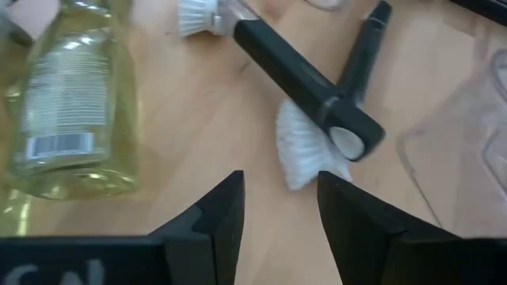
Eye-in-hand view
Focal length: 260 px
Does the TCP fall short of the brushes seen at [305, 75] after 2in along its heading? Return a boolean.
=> true
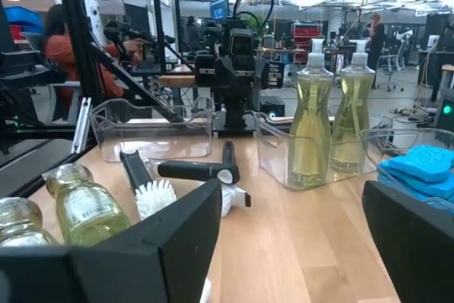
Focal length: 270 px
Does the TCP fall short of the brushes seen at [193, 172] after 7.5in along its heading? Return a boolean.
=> true
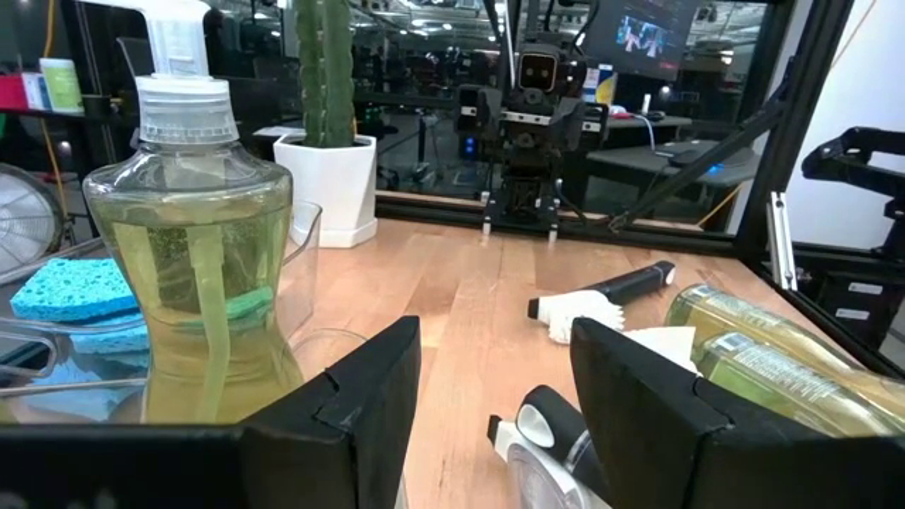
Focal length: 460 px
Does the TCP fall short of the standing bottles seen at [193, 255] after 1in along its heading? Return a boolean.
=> true
